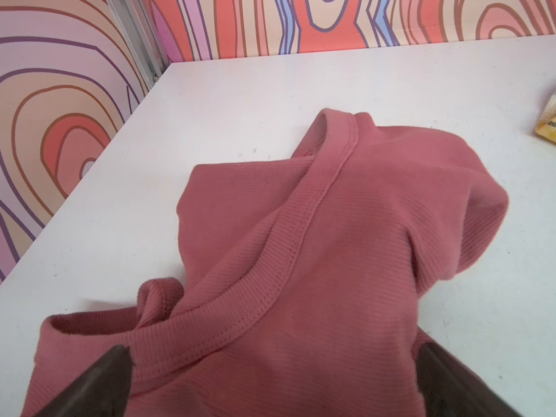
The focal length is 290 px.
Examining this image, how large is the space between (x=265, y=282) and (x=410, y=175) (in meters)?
0.078

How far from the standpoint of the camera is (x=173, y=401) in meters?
0.120

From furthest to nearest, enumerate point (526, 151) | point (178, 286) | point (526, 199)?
point (526, 151) → point (526, 199) → point (178, 286)

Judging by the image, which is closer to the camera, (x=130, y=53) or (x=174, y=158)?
(x=174, y=158)

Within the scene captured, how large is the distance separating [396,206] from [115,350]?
108 millimetres

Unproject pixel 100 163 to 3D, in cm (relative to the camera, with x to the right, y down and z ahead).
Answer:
(-18.4, -4.5, 29.9)

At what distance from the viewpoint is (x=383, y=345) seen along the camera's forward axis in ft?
0.346

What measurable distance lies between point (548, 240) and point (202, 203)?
0.213 meters

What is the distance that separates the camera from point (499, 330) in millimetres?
159

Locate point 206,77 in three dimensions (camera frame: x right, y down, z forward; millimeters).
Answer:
(-94, -162, 381)

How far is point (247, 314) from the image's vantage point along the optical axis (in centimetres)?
13.6

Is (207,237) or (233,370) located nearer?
(233,370)

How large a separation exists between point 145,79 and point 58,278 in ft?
1.111

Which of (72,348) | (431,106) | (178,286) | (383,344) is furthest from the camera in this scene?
(431,106)

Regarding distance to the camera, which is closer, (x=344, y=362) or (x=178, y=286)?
(x=344, y=362)

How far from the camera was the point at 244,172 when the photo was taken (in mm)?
177

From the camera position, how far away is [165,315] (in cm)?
15.0

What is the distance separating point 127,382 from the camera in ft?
0.322

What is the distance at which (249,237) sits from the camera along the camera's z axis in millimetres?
146

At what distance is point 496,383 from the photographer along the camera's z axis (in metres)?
0.146

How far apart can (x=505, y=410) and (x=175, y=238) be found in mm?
206

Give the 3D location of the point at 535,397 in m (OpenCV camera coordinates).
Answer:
(0.118, 0.080, 0.141)

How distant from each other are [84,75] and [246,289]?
0.363m
